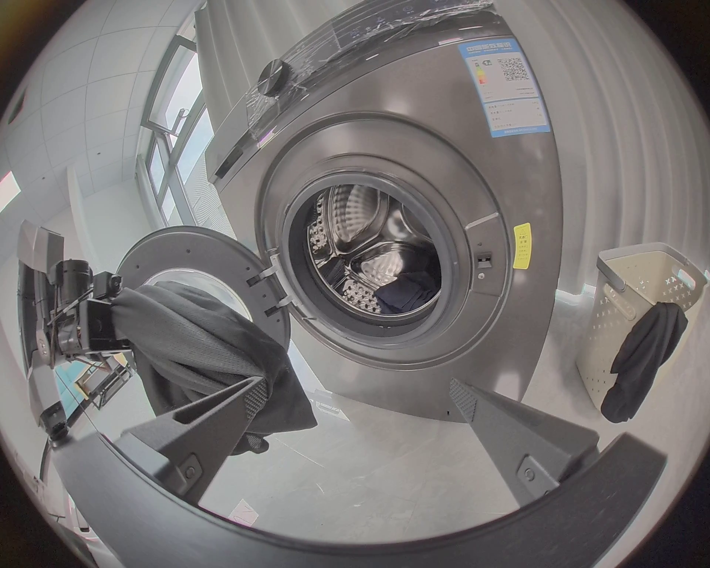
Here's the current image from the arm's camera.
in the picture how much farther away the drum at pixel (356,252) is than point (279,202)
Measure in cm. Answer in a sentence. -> That's about 32.6 centimeters.
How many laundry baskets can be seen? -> There is one laundry basket.
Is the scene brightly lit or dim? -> It is brightly lit, with daylight coming through a window.
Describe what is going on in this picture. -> A grey front-loading washing machine stands with its round door open and some dark fabric inside. On the left, a robotic gripper holds a dark grey cloth, and on the right a beige laundry basket has a black cloth hanging over its edge. The jaws of the gripper carrying the camera show at the bottom of the view.
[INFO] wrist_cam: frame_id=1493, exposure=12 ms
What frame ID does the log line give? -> Frame ID 1493
